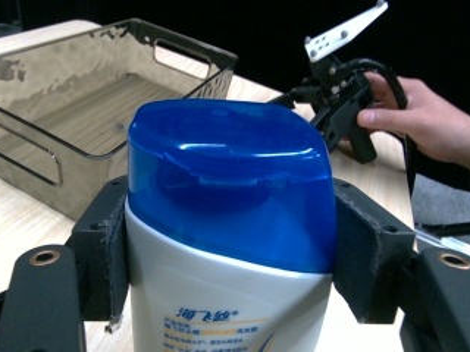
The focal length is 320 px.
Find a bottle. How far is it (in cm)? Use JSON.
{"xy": [231, 217], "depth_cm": 6.8}
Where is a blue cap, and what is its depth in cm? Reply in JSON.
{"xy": [231, 191], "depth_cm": 6.7}
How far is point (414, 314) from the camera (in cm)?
6.5
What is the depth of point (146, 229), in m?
0.075
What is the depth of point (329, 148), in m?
0.327
